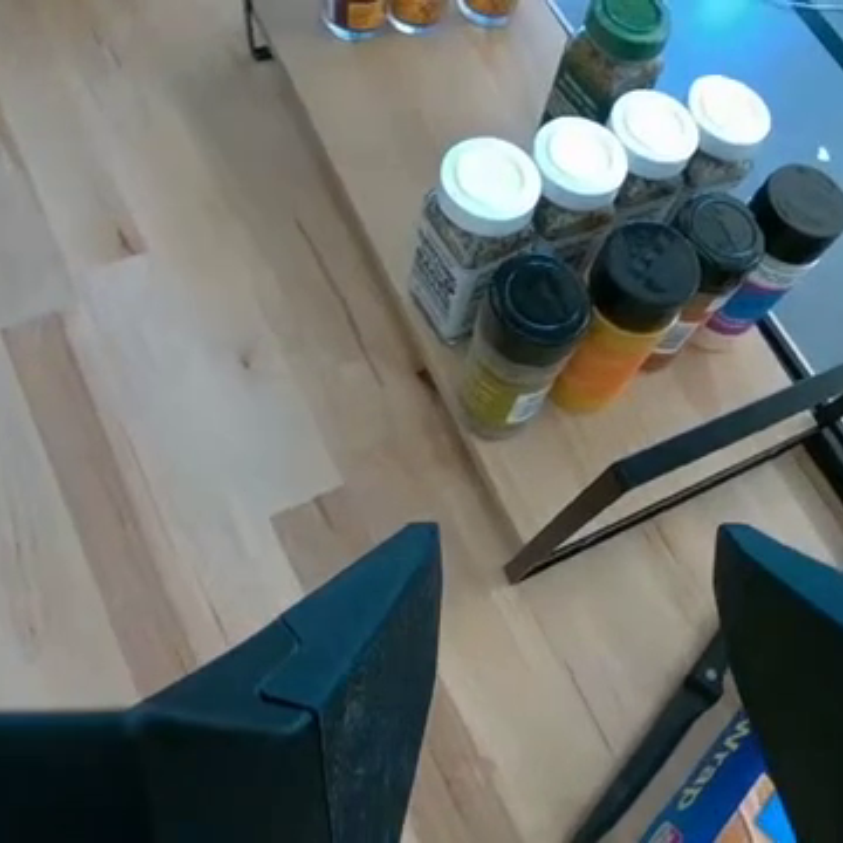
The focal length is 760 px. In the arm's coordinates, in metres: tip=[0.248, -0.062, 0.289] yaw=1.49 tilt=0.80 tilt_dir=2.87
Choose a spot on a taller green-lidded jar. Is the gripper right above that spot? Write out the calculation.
Taller green-lidded jar: at (614, 50)
Spot straight below the gripper: (412, 700)
Gap right in the image ≈ 0.074 m
Gap up in the image ≈ 0.308 m
Image right, in the arm's axes = (cos(yaw), sin(yaw)) = (cos(1.49), sin(1.49)) = (0.081, 0.997)
Image up, in the arm's axes = (-sin(yaw), cos(yaw)) = (-0.997, 0.081)
Move = gap right · image right + gap up · image up = 0.074 · (0.081, 0.997) + 0.308 · (-0.997, 0.081) = (-0.301, 0.099) m
New position = tip + move = (0.248, -0.062) + (-0.301, 0.099) = (-0.053, 0.037) m
Length of the move = √((-0.301)² + 0.099²) = 0.317 m
Lined up (within 0.02 m)? 0.317 ≥ 0.02, so no
